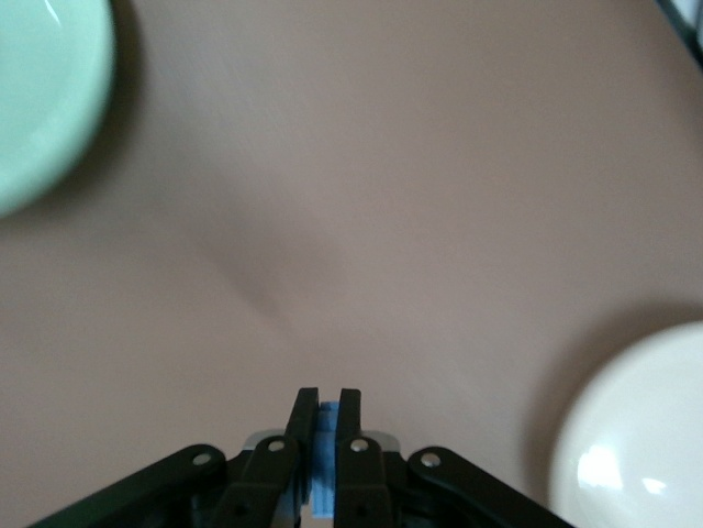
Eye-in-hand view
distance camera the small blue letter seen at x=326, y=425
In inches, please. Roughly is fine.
approximately 6 in
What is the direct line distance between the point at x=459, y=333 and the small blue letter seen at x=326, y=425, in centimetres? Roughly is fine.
approximately 15 cm
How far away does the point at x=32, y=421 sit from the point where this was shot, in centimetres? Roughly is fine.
approximately 26 cm
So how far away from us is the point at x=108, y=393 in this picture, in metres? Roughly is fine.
approximately 0.26 m
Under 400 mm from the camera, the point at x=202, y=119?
yes
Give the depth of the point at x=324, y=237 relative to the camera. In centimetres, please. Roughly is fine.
approximately 26 cm
